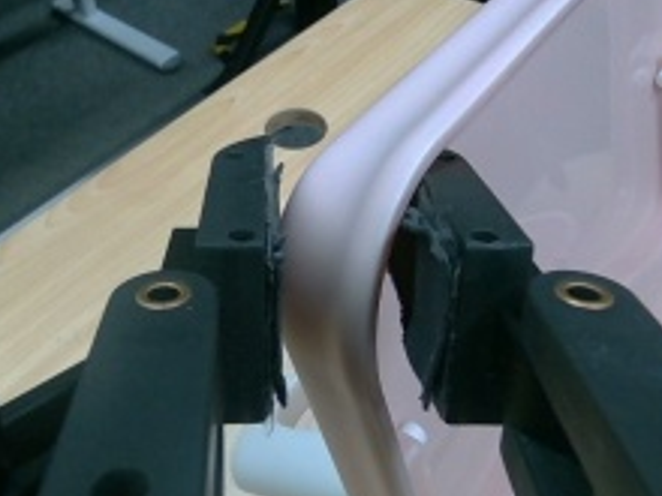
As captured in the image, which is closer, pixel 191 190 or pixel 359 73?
pixel 191 190

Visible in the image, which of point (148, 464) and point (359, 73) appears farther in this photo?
point (359, 73)

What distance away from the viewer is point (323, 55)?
1.891ft

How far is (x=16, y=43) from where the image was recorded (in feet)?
5.588

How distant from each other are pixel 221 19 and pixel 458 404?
1.836 m

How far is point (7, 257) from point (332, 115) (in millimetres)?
266

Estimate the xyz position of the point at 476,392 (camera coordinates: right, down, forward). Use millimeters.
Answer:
(19, 19, 89)

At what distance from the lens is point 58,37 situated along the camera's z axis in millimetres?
1721

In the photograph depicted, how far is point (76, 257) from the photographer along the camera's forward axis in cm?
43.5

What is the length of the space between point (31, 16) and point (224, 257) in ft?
6.612

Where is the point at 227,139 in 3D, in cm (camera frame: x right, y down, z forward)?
(-8.2, -8.5, 50.7)

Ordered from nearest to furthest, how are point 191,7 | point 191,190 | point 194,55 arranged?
point 191,190, point 194,55, point 191,7

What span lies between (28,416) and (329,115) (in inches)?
18.74

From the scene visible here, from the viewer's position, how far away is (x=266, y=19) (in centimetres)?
149.3

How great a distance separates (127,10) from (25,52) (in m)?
0.313

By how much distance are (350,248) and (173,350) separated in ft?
0.112

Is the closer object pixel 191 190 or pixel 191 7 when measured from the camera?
pixel 191 190

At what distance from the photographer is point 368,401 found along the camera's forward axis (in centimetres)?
9.8

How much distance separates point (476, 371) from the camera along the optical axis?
87 millimetres

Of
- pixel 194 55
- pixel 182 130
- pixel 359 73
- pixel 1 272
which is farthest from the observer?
pixel 194 55

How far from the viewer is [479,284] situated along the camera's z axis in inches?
3.21

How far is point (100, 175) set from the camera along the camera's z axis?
483 millimetres

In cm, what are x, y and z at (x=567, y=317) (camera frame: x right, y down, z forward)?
(2.6, 0.7, 7.3)
